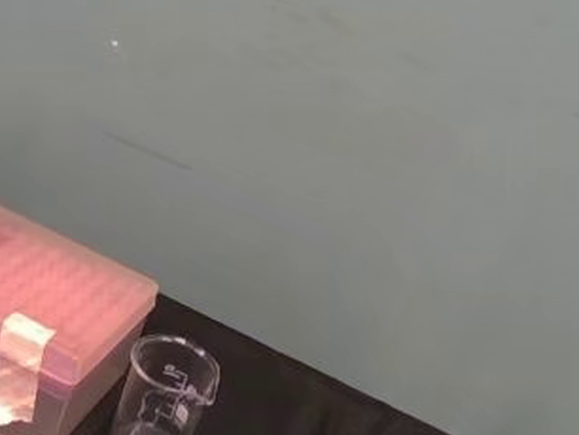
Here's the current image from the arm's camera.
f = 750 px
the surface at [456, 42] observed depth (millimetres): 627
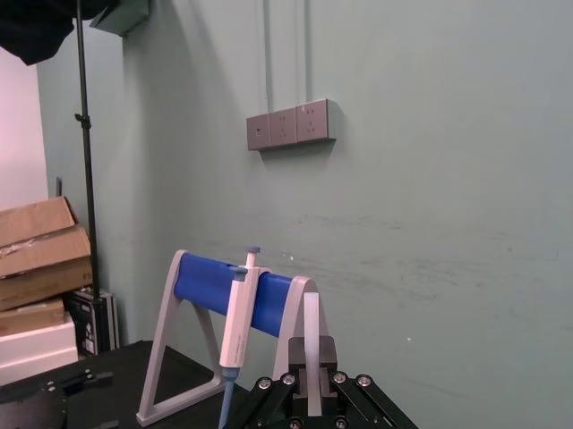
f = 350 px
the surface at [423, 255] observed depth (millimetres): 689
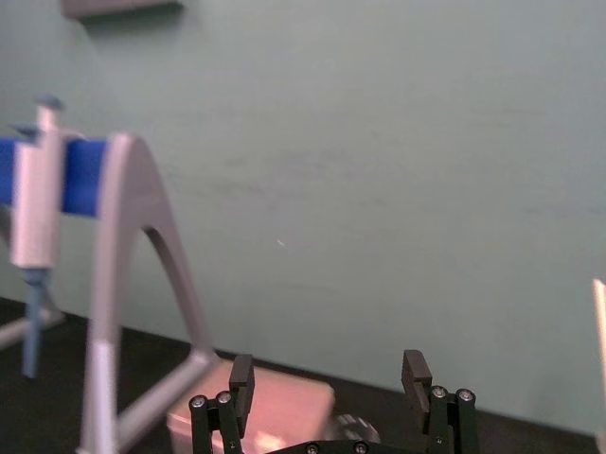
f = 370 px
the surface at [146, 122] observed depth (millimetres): 753
